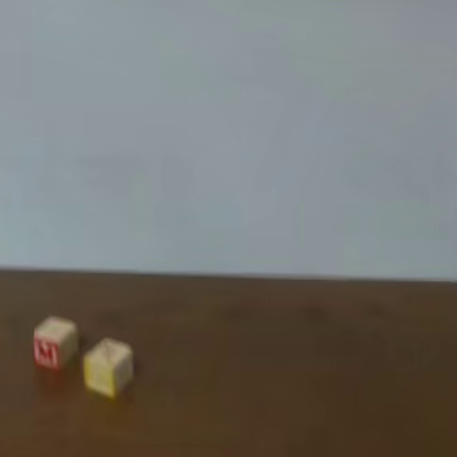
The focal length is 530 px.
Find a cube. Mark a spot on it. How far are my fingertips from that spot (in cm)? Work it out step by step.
Where the fingertips would meet: at (236, 375), depth: about 9.5 cm
Cube: at (109, 356), depth: about 45.2 cm
Forward = object depth - fingertip depth = 45.2 - 9.5 = 35.7 cm
Right of the fingertips: about -11.0 cm
Down from the fingertips: about 11.6 cm
Total distance = sqrt(forward^2 + right^2 + down^2) = sqrt(35.7^2 + (-11.0)^2 + 11.6^2) = 39.1 cm
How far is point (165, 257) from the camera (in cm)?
65.4
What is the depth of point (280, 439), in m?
0.407
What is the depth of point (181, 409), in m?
0.437
